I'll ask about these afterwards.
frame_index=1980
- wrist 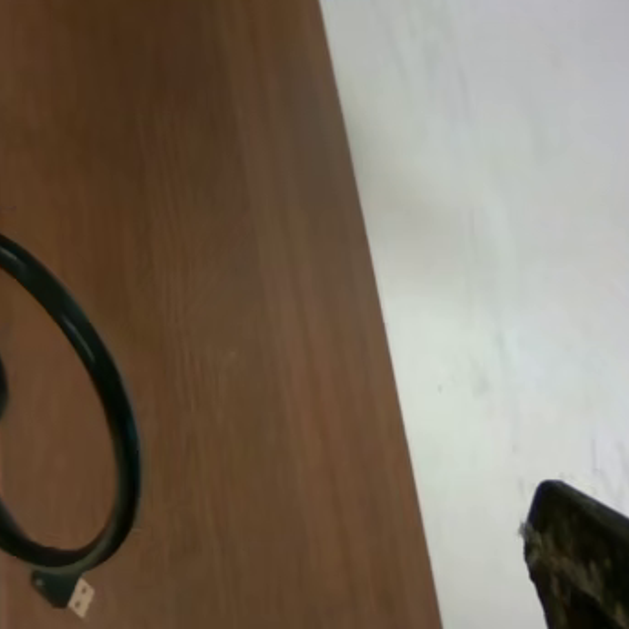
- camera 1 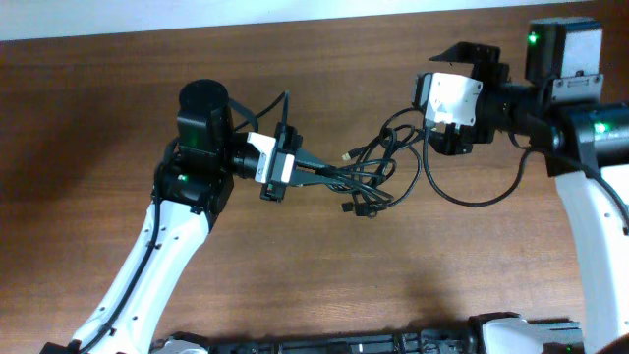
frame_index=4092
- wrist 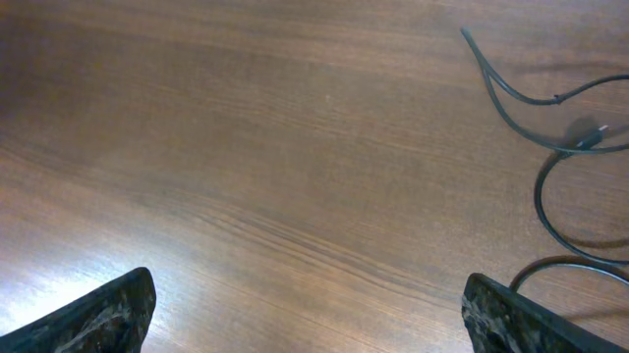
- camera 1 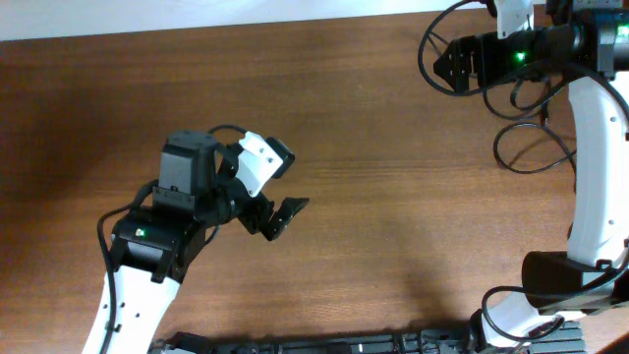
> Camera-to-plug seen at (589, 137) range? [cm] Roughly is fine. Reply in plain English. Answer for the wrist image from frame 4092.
The image puts the plug seen at (589, 137) at a depth of 37 centimeters.
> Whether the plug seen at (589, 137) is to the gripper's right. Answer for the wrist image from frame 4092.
yes
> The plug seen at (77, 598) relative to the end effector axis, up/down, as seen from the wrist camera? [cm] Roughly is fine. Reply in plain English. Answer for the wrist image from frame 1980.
On the wrist cam picture, the plug seen at (77, 598) is away from where the fingers aim, vertically, by 28 centimeters down.
